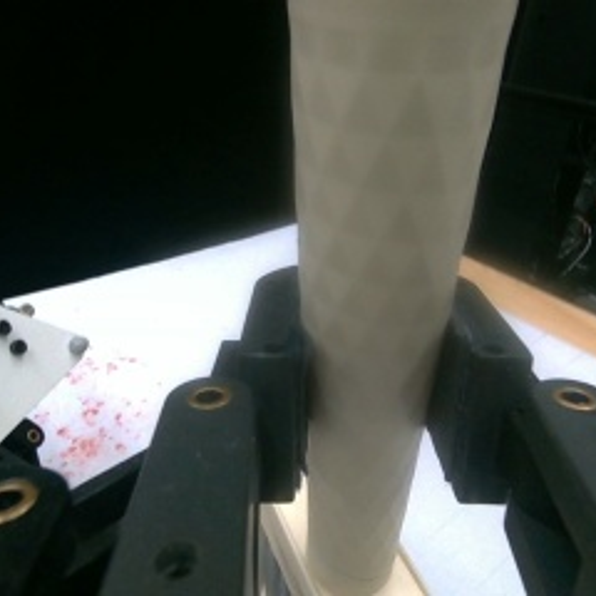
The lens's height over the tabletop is 0.22 meters.
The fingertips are 0.16 meters off the tabletop.
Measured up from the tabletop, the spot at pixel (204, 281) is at 0.00 meters.
